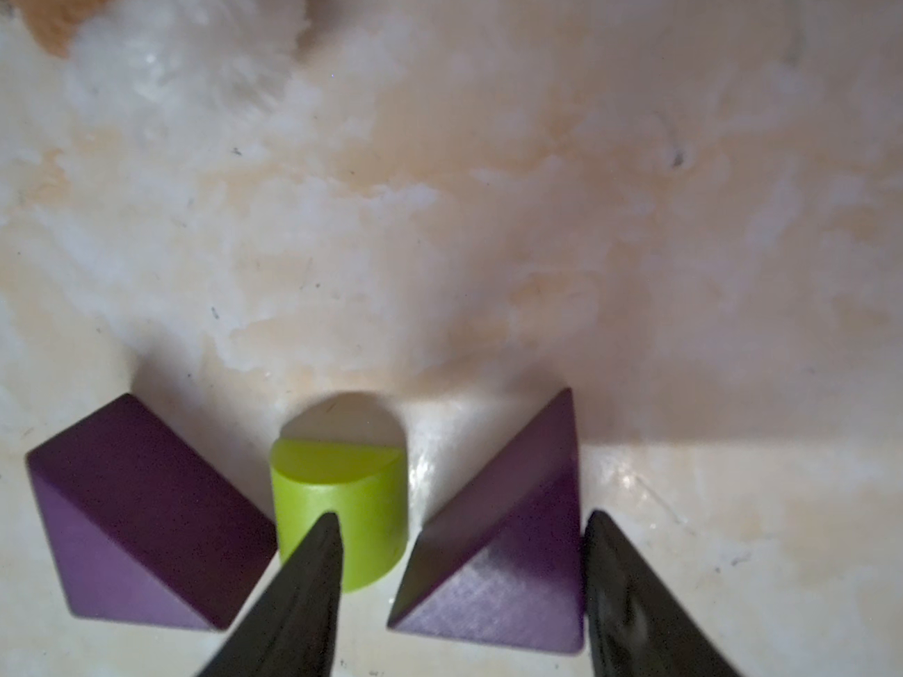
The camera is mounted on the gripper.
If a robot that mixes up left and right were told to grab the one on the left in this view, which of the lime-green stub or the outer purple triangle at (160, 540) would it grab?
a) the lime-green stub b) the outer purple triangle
a)

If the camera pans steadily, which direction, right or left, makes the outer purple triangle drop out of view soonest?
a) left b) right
b)

